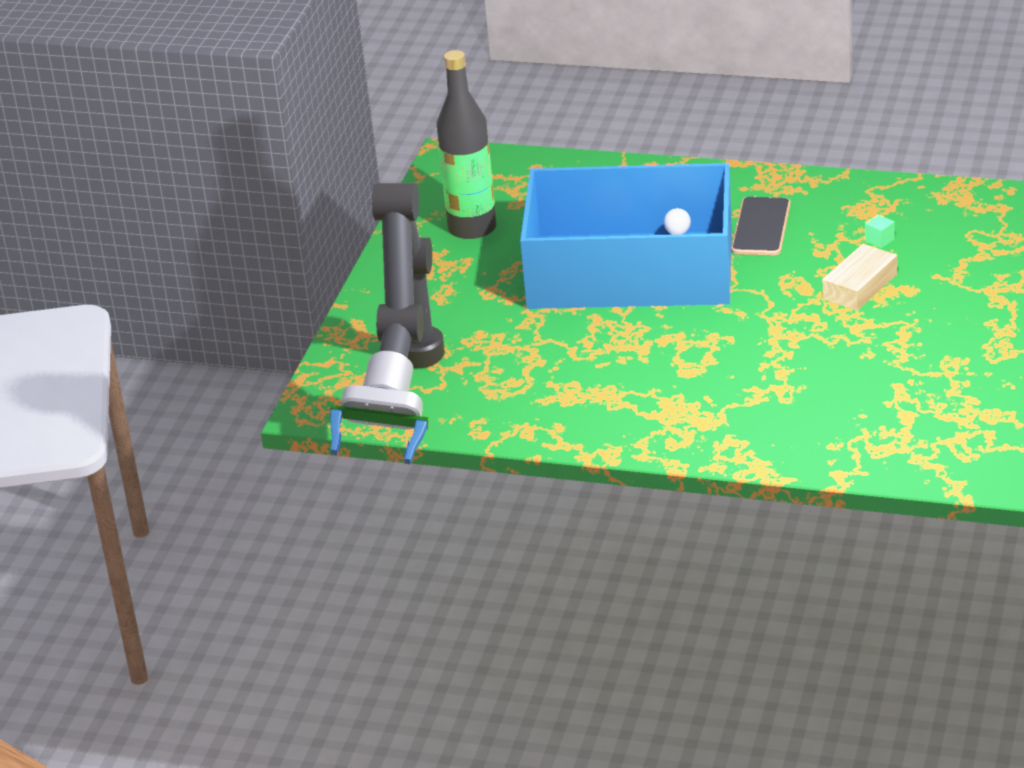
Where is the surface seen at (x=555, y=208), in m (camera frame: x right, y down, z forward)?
(0.066, -0.267, 4.185)

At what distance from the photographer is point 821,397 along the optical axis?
3826mm

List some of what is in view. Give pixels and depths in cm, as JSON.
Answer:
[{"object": "ball", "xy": [677, 221], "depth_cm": 410.6}, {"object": "block", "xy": [859, 277], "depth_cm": 399.8}]

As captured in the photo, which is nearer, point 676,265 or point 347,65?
point 676,265

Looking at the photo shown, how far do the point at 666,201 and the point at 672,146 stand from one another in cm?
146.9

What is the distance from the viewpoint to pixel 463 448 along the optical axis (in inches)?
149.47

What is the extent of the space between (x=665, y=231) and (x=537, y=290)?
10.48 inches

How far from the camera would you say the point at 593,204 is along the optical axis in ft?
13.698

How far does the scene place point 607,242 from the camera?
398.3 cm

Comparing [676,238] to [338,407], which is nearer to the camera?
[338,407]

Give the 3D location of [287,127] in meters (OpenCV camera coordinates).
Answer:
(-0.388, -0.444, 4.751)

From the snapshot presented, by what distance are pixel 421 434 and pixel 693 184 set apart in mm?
729

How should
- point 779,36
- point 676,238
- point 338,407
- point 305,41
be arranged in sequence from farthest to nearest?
point 779,36, point 305,41, point 676,238, point 338,407

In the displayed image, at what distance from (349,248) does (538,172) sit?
1.044 meters

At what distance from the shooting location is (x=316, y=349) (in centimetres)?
402.0

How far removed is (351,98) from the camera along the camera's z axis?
5.065 m

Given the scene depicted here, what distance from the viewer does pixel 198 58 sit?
470.1 cm

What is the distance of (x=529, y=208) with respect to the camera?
4.066 m
